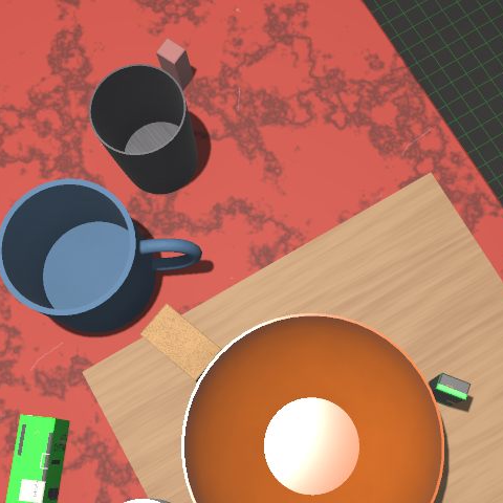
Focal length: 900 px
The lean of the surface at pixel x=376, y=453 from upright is 41°.
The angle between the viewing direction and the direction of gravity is 14°.
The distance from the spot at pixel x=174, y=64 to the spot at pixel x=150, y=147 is 7.3 cm.
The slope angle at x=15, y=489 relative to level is 0°.
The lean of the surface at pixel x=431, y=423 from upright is 14°.
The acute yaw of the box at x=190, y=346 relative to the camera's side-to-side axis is 40°.
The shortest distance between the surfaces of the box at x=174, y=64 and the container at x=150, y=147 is 2.9 cm.
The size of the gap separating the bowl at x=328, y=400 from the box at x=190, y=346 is 3.4 cm.
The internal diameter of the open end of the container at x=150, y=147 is 6.7 cm.
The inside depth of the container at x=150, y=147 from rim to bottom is 10.1 cm.
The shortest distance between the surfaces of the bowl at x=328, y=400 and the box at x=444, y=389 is 0.7 cm.
